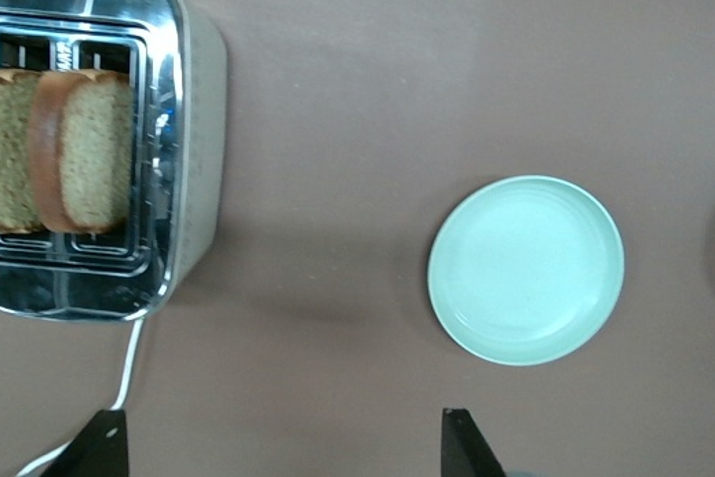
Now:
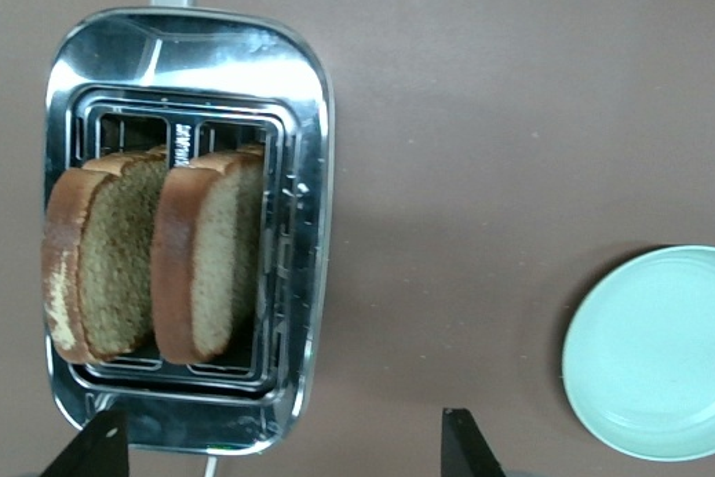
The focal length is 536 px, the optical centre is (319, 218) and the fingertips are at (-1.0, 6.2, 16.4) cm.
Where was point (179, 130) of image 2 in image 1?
[61, 47]
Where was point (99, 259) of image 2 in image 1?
out of view
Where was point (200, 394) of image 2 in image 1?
[83, 268]
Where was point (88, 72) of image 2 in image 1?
out of view
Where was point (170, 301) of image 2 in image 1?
[42, 171]
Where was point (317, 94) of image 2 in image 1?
[171, 19]
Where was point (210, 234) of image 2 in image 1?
[81, 125]
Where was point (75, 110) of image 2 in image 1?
out of view
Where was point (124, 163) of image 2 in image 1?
[16, 73]
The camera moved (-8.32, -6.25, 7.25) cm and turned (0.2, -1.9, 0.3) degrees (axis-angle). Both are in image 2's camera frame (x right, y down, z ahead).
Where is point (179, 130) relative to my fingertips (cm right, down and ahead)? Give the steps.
In image 1: (61, 47)
Lens distortion: small
Corrected for the turn = (61, 47) rotated by (-0.2, 1.9, -0.3) degrees = (82, 53)
Parallax in x = 82 - 179 = -97 px
Pixels from centre = 82 - 319 = -237 px
Depth = (focal length * move right - pixels from centre * move ahead) / parallax = (536 * (-8.32) - (-237) * 7.25) / (-97) = (-4459.52 - (-1718.25)) / (-97) = -2741.27 / (-97) = 28.3 cm
Right of the camera = (x - centre x) * depth / focal length = (179 - 319) * 28.3 / 536 = -7.4 cm
Down from the camera = (y - centre y) * depth / focal length = (130 - 218) * 28.3 / 536 = -4.6 cm
Offset = (right, down, depth) - fingertips = (-7.4, -4.6, 28.3) - (-1.0, 6.2, 16.4) = (-6.4, -10.8, 11.9) cm
Between the fingers? no
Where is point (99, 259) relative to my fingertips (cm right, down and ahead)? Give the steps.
In image 1: out of view, so can't triangulate
Estimated depth ~ 25.9 cm
Right of the camera = (x - centre x) * depth / focal length = (99 - 319) * 25.9 / 536 = -10.6 cm
Down from the camera = (y - centre y) * depth / focal length = (259 - 218) * 25.9 / 536 = 2.0 cm
Offset = (right, down, depth) - fingertips = (-10.6, 2.0, 25.9) - (-1.0, 6.2, 16.4) = (-9.6, -4.2, 9.5) cm
Between the fingers? no
